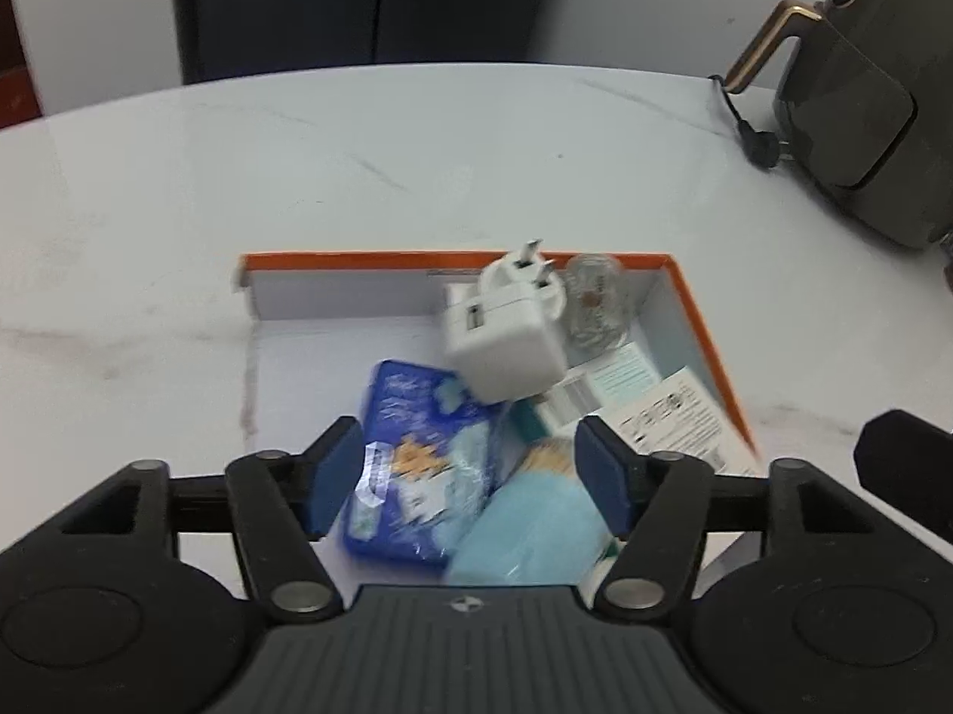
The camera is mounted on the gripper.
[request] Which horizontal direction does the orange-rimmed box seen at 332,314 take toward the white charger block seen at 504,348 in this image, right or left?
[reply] Right
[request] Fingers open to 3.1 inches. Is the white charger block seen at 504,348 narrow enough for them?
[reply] Yep
